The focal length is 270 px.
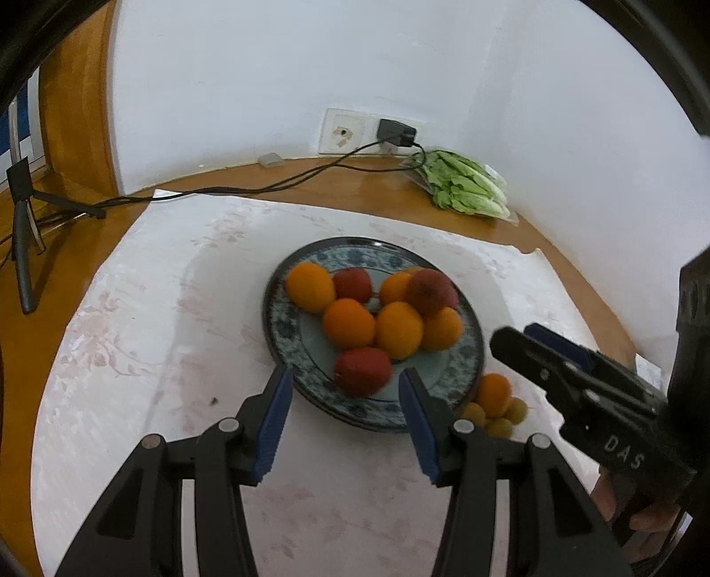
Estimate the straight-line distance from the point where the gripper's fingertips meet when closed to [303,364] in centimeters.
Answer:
4.6

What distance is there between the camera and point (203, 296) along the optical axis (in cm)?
19.2

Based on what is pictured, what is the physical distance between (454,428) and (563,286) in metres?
0.42

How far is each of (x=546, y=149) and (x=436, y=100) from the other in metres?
0.28

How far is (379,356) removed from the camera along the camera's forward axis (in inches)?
6.19

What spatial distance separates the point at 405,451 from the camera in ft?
0.50

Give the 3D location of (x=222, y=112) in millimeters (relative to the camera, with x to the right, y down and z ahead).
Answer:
(-168, -263, 281)

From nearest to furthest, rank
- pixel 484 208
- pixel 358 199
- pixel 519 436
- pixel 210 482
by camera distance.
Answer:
pixel 210 482
pixel 519 436
pixel 358 199
pixel 484 208

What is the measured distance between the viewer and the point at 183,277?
19.8 centimetres

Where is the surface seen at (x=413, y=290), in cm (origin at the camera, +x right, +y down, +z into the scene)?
(4.7, -0.9, 18.1)

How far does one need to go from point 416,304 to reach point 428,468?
0.13m

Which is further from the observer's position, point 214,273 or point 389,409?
point 214,273

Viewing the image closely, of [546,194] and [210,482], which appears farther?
[546,194]

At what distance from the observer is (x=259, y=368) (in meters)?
0.17

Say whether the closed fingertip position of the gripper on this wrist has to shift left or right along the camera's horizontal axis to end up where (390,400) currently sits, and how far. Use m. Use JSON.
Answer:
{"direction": "right", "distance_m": 0.030}

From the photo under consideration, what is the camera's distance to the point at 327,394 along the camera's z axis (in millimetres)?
157

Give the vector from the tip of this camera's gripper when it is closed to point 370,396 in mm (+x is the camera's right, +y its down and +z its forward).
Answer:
(17, 24, 36)

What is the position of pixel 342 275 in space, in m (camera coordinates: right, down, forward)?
(-0.001, -0.020, 0.196)

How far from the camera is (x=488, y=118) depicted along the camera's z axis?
49.4 cm

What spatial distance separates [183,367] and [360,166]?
42.7cm

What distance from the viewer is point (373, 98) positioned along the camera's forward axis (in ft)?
1.29

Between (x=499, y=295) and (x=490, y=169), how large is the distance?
321 millimetres

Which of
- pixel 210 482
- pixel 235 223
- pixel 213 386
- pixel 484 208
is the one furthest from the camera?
pixel 484 208

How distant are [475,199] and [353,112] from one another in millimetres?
261

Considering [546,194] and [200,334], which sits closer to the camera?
[200,334]

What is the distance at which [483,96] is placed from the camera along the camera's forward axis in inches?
18.60

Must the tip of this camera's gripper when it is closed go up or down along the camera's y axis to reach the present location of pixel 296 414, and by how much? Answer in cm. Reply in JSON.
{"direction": "down", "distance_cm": 3.2}
